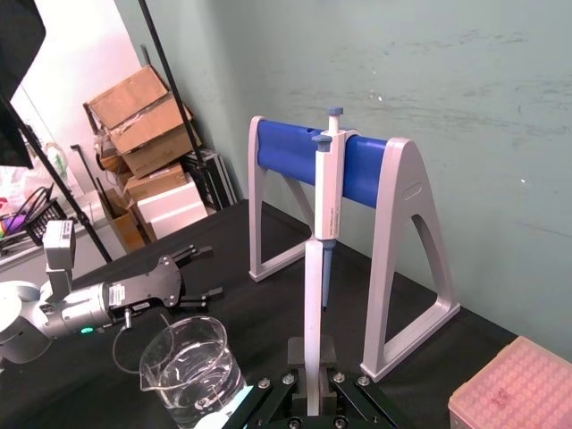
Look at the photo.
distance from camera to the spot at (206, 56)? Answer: I'd say 1435 mm.
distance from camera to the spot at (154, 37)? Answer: I'd say 1016 mm.
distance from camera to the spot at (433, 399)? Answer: I'd say 382 mm.
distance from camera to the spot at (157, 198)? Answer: I'd say 1733 mm.
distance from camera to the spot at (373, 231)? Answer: I'd say 1034 mm.
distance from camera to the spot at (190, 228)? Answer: I'd say 873 mm.
